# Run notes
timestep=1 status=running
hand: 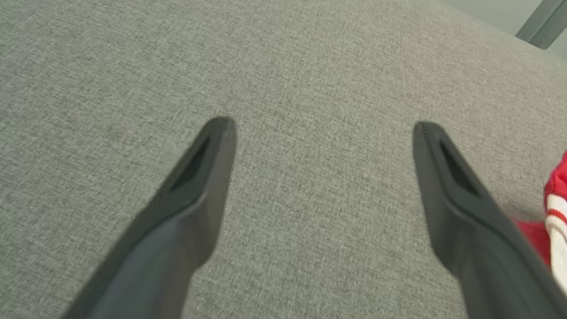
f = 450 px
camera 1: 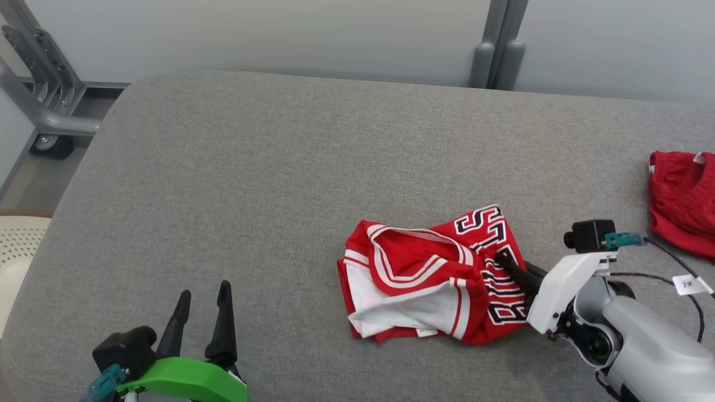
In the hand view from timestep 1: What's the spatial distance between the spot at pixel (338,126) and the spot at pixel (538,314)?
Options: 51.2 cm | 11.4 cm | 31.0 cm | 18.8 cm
18.8 cm
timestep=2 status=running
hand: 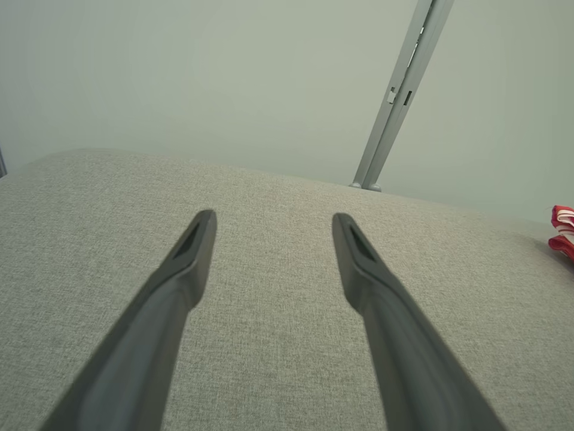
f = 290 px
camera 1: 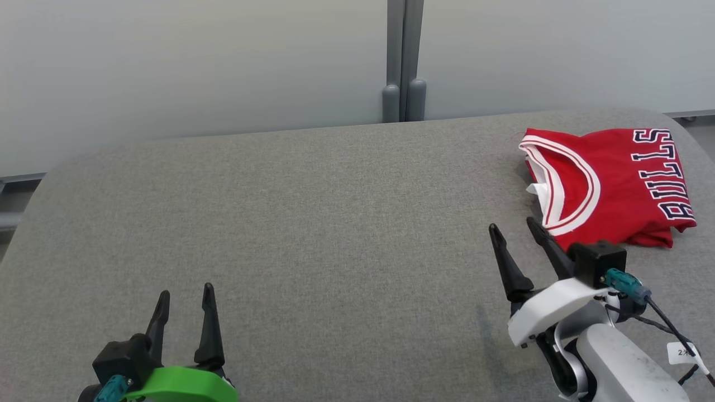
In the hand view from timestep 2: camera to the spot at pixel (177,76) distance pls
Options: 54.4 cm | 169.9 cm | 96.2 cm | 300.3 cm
54.4 cm
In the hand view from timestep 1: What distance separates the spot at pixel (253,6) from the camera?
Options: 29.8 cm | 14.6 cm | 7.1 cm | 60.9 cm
29.8 cm
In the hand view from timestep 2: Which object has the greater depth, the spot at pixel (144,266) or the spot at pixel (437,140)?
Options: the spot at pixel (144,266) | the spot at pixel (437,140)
the spot at pixel (437,140)
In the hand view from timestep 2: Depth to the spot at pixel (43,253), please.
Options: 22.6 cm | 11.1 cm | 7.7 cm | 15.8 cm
22.6 cm
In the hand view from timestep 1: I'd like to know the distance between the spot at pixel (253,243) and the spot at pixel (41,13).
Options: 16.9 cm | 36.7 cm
16.9 cm
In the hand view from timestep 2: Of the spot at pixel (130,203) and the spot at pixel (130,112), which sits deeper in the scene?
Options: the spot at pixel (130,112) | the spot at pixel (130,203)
the spot at pixel (130,112)
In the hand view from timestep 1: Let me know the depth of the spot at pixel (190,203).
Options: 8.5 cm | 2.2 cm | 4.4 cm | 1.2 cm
8.5 cm
